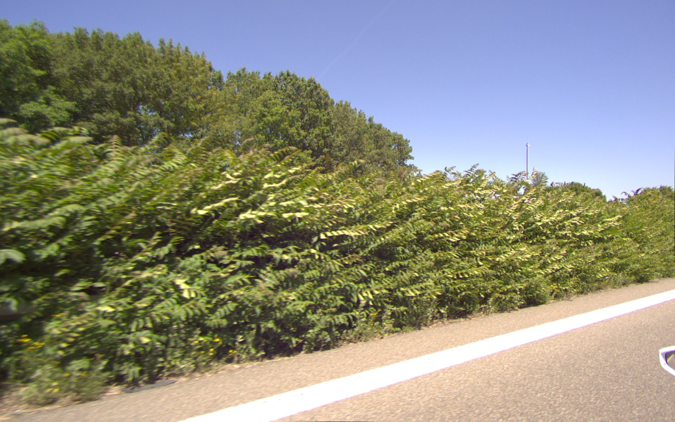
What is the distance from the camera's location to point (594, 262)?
320 inches

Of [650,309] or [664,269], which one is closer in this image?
[650,309]

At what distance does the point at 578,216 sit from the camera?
25.0 ft

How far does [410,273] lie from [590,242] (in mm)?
5984

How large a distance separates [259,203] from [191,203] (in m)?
1.10

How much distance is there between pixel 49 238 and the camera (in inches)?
129

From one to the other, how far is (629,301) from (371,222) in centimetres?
502

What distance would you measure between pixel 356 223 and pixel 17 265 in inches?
143

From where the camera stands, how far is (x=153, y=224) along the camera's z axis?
356 cm

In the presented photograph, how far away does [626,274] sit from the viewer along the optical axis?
8.30m

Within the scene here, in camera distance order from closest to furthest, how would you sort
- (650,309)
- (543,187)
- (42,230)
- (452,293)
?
(42,230) → (452,293) → (650,309) → (543,187)

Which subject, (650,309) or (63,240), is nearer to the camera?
(63,240)

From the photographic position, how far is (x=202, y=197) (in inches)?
151

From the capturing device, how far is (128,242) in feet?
11.3

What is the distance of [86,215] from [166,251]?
0.76m

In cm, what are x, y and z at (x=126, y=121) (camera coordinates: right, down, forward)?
(-1742, -717, 2821)

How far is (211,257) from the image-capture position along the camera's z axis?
3987mm

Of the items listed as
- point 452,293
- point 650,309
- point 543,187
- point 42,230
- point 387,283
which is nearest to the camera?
point 42,230

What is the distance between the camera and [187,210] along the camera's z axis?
4010 millimetres

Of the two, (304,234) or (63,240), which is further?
(304,234)

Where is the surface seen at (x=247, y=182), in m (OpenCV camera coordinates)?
(-1.13, -0.36, 4.23)

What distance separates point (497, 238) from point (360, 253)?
349cm

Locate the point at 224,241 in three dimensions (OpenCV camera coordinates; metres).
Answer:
(-1.44, 0.33, 4.31)
